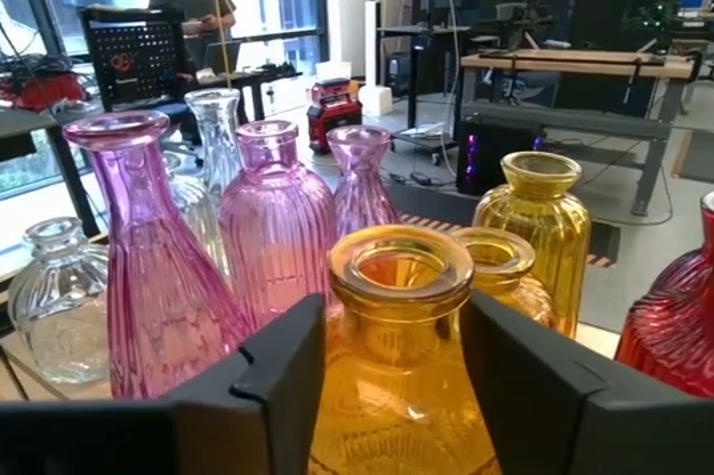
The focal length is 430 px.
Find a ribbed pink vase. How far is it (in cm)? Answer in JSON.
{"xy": [357, 141], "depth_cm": 24.9}
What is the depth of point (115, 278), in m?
0.17
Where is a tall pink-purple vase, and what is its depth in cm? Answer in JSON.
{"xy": [277, 206], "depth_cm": 21.2}
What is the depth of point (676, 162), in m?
3.31
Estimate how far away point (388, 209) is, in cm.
26.3
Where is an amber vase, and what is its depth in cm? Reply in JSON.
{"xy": [398, 426], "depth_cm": 9.8}
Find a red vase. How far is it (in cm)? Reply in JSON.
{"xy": [698, 341], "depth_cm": 12.0}
